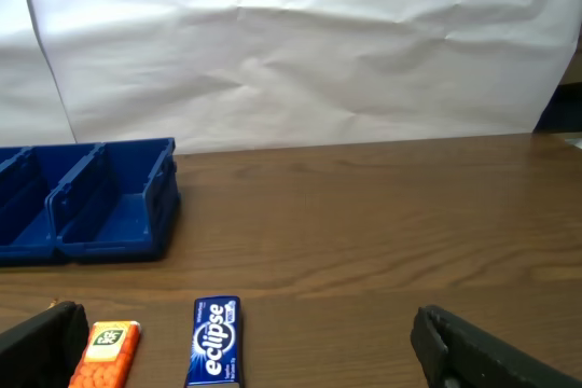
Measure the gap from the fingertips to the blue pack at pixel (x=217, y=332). ~7.1 inches.
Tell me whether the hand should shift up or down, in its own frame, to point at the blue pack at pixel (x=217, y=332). Down.
